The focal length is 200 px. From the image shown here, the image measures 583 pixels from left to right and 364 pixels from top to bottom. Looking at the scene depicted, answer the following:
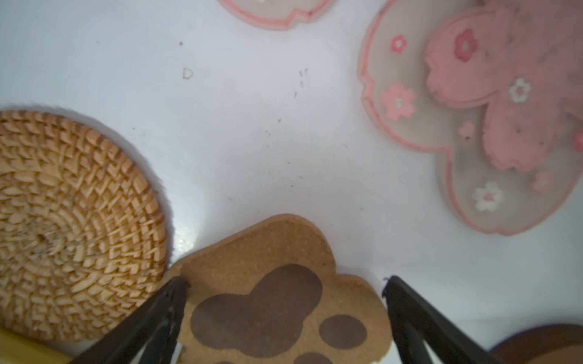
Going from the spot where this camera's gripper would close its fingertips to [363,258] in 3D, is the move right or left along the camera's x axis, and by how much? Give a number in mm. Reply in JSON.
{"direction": "right", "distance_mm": 41}

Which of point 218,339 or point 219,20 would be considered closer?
point 219,20

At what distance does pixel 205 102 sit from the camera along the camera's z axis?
88 mm

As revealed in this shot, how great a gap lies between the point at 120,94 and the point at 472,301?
0.648 ft

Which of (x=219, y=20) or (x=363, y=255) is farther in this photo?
(x=363, y=255)

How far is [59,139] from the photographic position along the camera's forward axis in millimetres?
85

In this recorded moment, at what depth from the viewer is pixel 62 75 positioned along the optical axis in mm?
85

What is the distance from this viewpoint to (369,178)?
95 millimetres

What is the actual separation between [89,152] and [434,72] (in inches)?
5.86

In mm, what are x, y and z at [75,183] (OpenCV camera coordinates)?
(-90, 5, 88)

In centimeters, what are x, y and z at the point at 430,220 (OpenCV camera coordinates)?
(7.2, 2.2, 10.0)

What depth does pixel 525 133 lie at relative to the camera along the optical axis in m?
0.092

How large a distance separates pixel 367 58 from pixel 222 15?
6.2 centimetres

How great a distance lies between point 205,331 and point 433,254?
12.1 centimetres

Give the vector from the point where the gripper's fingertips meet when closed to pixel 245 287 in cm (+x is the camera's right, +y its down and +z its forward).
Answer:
(-1.7, 0.2, 0.4)

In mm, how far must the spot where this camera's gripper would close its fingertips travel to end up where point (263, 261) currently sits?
14

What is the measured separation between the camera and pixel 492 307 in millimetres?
110

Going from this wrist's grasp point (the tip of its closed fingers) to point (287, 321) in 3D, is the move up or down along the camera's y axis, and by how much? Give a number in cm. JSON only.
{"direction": "down", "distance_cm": 1.9}

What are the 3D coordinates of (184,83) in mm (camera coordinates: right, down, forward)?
(-42, -35, 87)

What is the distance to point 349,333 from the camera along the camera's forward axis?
0.104m

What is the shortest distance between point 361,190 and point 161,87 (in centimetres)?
9.8

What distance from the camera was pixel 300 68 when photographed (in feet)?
0.283

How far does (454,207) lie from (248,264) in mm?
102

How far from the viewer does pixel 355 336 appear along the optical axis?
4.11 inches
